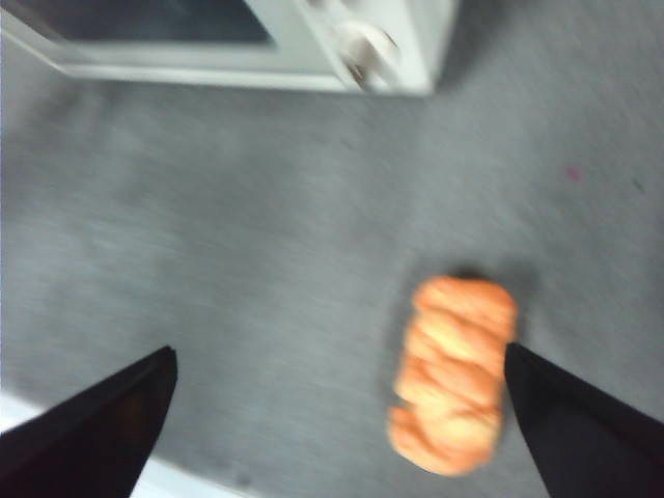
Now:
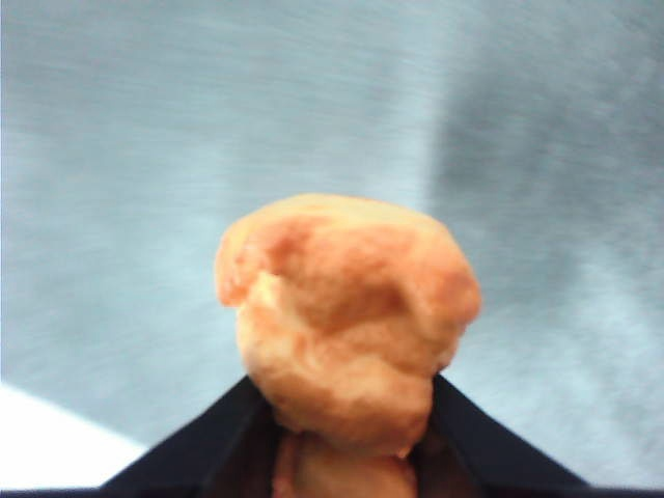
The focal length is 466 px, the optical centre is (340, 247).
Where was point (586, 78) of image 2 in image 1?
[509, 207]
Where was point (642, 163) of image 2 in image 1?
[544, 253]
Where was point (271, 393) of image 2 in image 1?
on the gripper
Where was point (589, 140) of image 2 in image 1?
[514, 240]
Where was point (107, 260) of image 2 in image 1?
[194, 314]
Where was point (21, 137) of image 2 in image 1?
[152, 230]
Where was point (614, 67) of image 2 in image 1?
[524, 202]
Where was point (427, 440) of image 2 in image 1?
on the gripper
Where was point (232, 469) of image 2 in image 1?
on the gripper
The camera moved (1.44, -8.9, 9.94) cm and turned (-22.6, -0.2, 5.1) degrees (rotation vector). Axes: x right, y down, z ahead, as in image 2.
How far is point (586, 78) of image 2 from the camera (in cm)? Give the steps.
In image 1: (509, 207)
Lens distortion: small
With the camera's turn undone = (509, 207) rotated by (22.6, 0.2, -5.1) degrees = (519, -14)
Parallax in y = -14 − 78 = -92 px
Pixels from centre = -14 − 247 = -261 px
Depth = (focal length × move down − pixels from centre × move ahead) / parallax = (466 × (-8.9) − (-261) × 9.94) / (-92) = (-4147.4 − (-2594.34)) / (-92) = -1553.06 / (-92) = 16.9 cm
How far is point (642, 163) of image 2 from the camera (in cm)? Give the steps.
In image 1: (544, 253)
Lens distortion: small
With the camera's turn undone = (544, 253) rotated by (22.6, 0.2, -5.1) degrees = (555, 39)
Parallax in y = 39 − 163 = -124 px
Pixels from centre = 39 − 247 = -208 px
Depth = (focal length × move down − pixels from centre × move ahead) / parallax = (466 × (-8.9) − (-208) × 9.94) / (-124) = (-4147.4 − (-2067.52)) / (-124) = -2079.88 / (-124) = 16.8 cm
